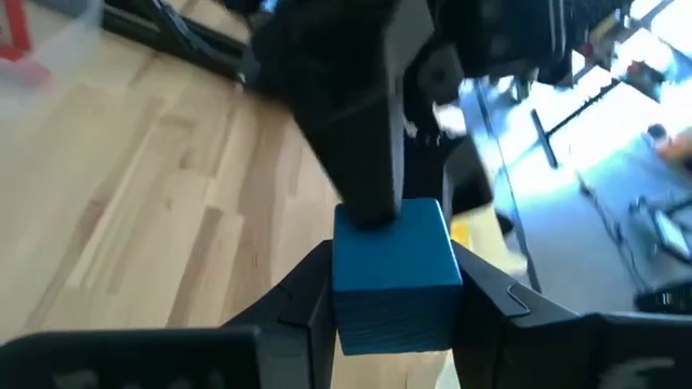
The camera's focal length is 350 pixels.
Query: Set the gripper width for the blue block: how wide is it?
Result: about 1.2 inches
